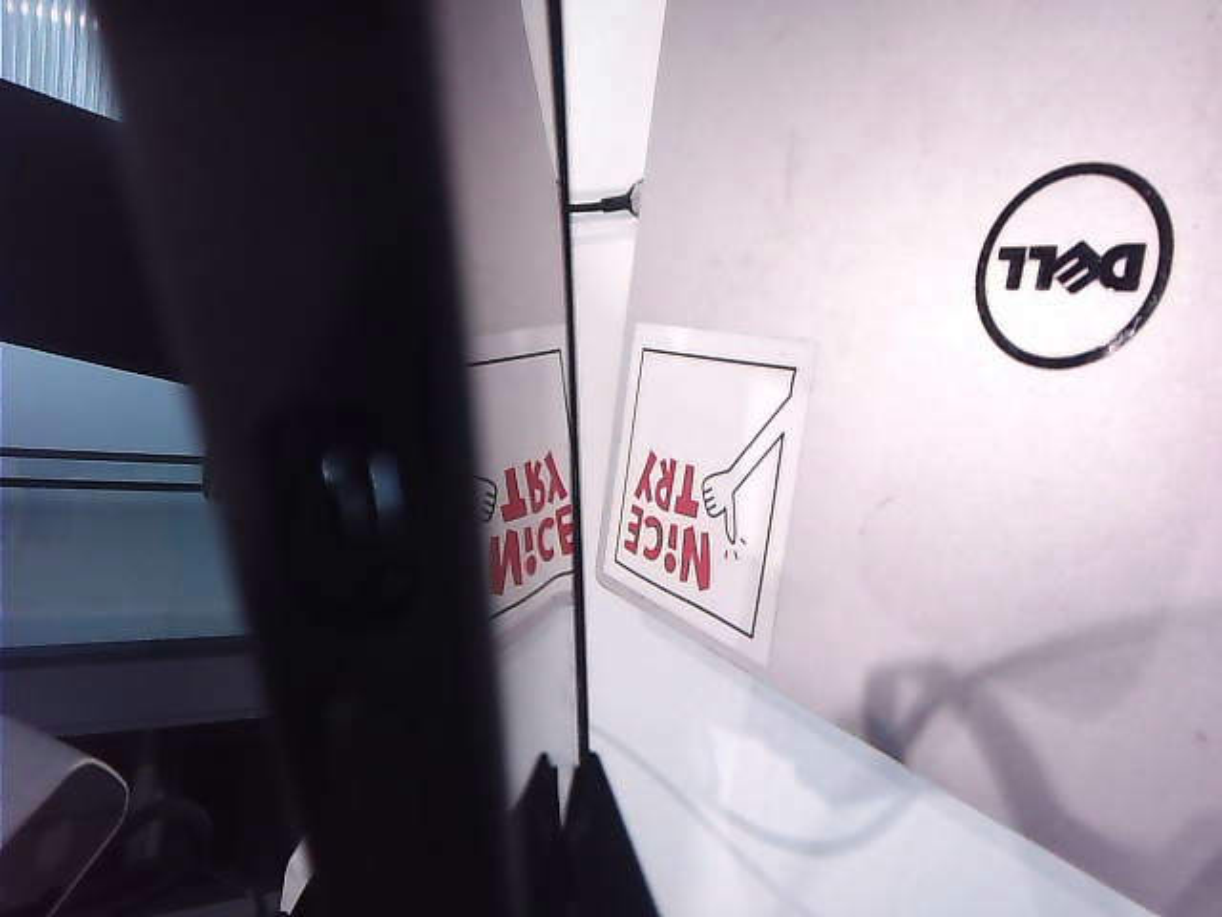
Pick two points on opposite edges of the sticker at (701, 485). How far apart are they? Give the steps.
Actual size ≈ 8.9 cm
Endpoints: (682, 619), (724, 336)
Size in pixels = √((724 - 682)² + (619 - 336)²) = 286 px
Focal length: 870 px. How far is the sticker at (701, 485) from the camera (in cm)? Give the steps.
Distance = focal length · actual size / size in pixels = 870 · 8.9 / 286 = 27.1 cm
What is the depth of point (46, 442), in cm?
302.3
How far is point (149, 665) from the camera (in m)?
2.845
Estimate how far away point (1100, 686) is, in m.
0.163
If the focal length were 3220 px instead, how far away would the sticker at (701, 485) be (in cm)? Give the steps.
Distance = focal length · actual size / size in pixels = 3220 · 8.9 / 286 = 100.2 cm
